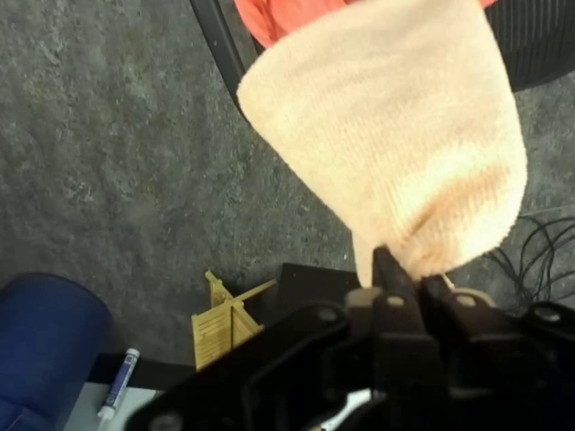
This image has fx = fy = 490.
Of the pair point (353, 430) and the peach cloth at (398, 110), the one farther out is the peach cloth at (398, 110).
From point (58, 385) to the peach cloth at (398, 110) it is 216 cm.
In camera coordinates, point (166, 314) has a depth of 222 cm.
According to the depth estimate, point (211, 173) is 166 cm from the camera.
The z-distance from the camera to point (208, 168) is 165 cm.
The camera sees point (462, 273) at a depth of 176 cm.
